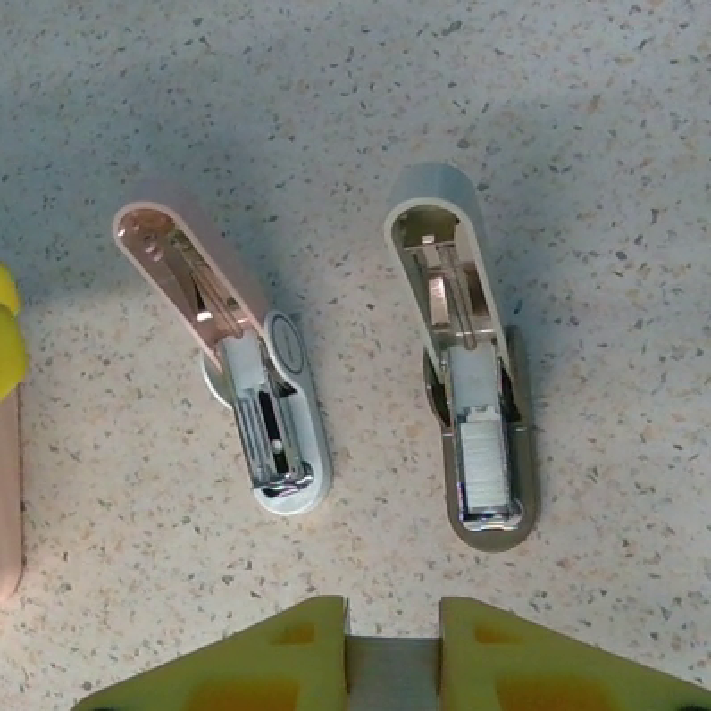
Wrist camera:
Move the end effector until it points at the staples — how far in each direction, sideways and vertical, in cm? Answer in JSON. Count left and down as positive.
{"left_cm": 0.0, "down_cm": 0.5}
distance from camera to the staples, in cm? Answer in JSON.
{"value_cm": 9.1}
